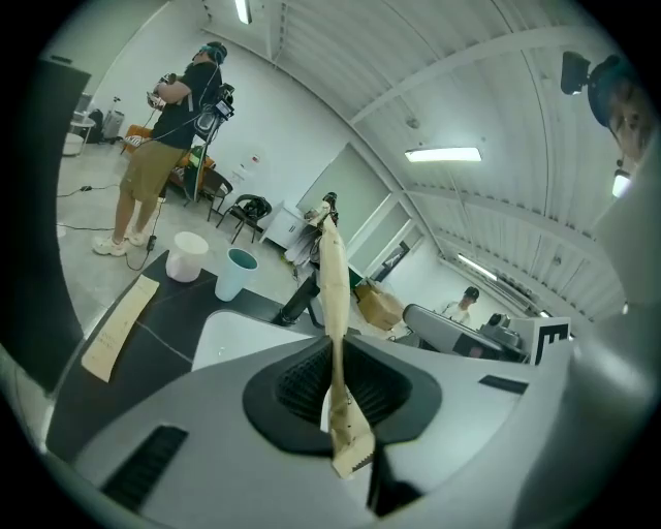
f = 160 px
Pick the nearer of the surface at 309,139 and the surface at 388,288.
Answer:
The surface at 309,139, I think.
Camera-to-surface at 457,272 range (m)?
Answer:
Somewhere near 4.1 metres.
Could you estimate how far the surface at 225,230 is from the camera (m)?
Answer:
2.0 metres or so.
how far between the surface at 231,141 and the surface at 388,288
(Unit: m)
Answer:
Somewhere around 5.1 metres.
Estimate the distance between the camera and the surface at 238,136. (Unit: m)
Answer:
Looks like 1.9 metres.
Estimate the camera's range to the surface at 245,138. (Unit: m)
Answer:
Around 2.0 metres.
